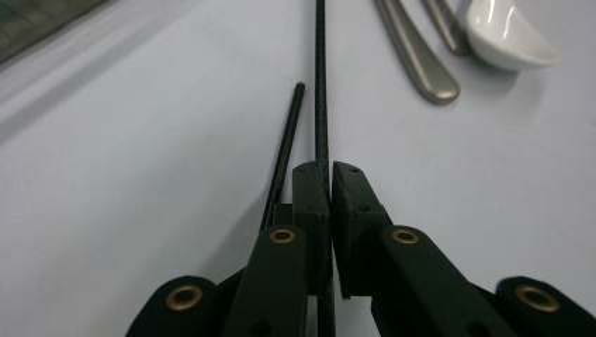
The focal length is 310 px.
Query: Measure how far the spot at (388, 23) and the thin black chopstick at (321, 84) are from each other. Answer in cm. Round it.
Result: It comes to 6 cm.
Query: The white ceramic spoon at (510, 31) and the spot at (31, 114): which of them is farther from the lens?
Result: The white ceramic spoon at (510, 31) is more distant.
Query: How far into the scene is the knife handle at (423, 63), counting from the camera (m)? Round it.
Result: 0.15 m from the camera.
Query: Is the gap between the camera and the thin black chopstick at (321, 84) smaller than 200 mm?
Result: yes
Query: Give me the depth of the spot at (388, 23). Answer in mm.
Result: Roughly 162 mm from the viewpoint.
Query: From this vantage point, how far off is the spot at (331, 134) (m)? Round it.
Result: 0.14 m, roughly.
